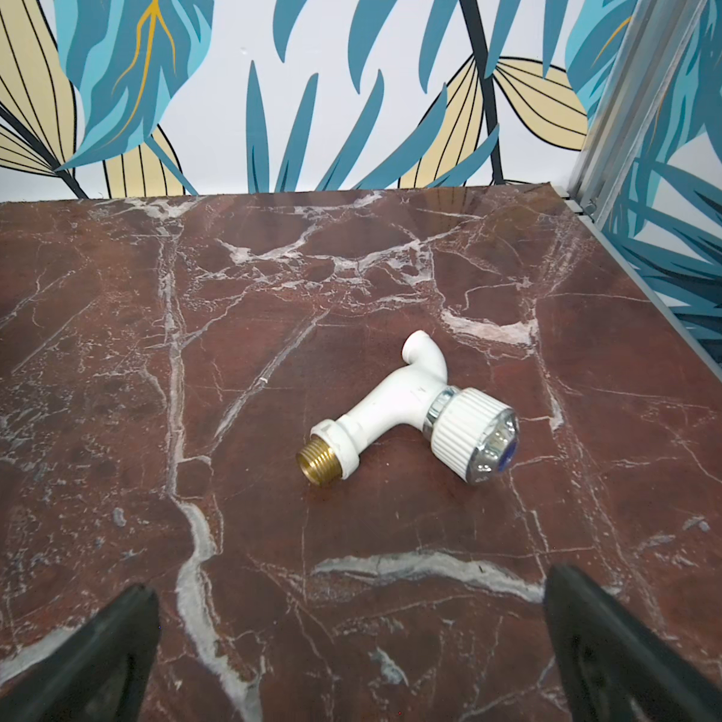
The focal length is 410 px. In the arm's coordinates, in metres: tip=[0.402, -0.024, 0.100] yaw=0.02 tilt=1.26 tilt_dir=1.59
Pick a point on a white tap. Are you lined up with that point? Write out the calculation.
White tap: at (408, 412)
Where the gripper would land if lowered straight down: (349, 669)
Offset right in the picture ≈ 0.028 m
Offset up in the picture ≈ 0.096 m
Picture right, in the arm's axes = (cos(yaw), sin(yaw)) = (cos(0.02), sin(0.02)) = (1.000, 0.020)
Picture up, in the arm's axes = (-sin(yaw), cos(yaw)) = (-0.020, 1.000)
Move = offset right · picture right + offset up · picture up = 0.028 · (1.000, 0.020) + 0.096 · (-0.020, 1.000) = (0.026, 0.097) m
Goal = tip + move = (0.402, -0.024) + (0.026, 0.097) = (0.428, 0.073) m
Distance to move = √(0.026² + 0.097²) = 0.100 m
Lined up (within 0.02 m)? 0.100 ≥ 0.02, so no
